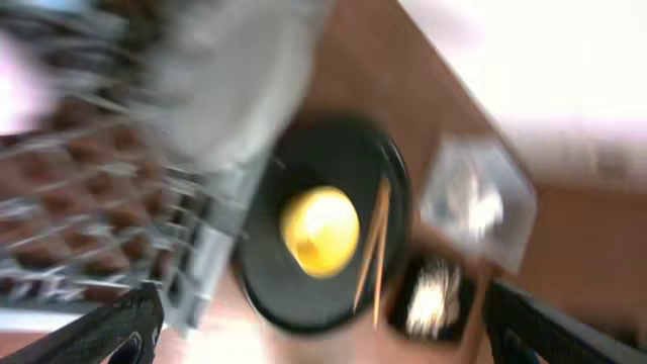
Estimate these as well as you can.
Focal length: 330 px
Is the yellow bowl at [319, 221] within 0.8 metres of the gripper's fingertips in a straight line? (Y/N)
Y

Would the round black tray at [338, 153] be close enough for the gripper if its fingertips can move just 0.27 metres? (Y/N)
N

